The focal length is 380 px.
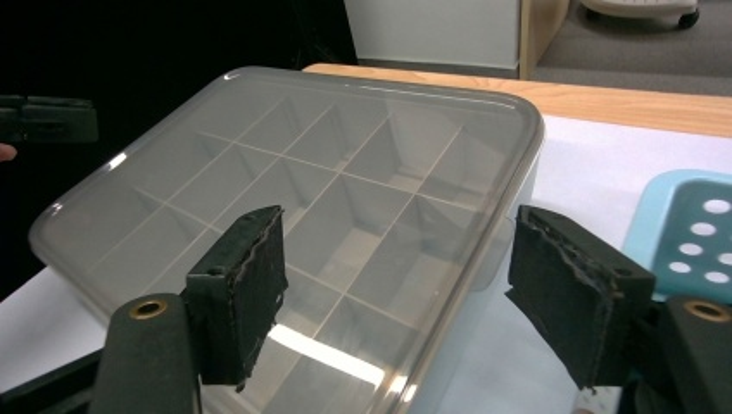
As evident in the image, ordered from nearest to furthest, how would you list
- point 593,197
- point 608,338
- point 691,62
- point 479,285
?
point 608,338 < point 479,285 < point 593,197 < point 691,62

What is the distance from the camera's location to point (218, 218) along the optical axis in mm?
273

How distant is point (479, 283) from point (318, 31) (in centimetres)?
146.5

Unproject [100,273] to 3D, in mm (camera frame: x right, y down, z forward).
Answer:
(-177, 45, 250)

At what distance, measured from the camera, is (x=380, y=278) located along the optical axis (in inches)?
7.99

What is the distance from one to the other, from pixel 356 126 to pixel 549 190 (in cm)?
15.8

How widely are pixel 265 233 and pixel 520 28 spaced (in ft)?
4.771

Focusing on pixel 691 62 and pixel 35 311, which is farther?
pixel 691 62

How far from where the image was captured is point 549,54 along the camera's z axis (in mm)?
1499

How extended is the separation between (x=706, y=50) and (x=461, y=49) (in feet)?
2.664

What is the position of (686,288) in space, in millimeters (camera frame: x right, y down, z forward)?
(175, 45, 203)

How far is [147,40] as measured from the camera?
3.166 feet

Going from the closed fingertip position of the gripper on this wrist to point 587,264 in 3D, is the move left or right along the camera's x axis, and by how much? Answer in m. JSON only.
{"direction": "right", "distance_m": 0.034}

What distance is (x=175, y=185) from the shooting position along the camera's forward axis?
31.2cm

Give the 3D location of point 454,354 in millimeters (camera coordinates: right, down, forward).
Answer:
(44, 73, 184)

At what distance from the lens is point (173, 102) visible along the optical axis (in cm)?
106.7

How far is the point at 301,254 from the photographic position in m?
0.229

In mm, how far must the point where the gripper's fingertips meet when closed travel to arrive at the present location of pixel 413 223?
113

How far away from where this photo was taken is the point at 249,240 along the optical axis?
8.1 centimetres

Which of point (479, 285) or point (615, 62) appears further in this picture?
point (615, 62)

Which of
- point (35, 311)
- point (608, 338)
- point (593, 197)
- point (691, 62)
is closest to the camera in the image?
point (608, 338)

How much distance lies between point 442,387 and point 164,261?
0.196 metres

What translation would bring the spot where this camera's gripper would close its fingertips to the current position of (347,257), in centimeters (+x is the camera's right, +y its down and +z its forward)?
(-1.9, 2.3, 10.7)

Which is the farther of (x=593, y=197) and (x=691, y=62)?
(x=691, y=62)

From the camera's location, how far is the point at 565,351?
78 millimetres

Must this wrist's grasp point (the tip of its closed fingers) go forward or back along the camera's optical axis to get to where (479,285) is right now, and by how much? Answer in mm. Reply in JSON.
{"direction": "forward", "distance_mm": 64}

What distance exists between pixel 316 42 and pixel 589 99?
127.0 cm
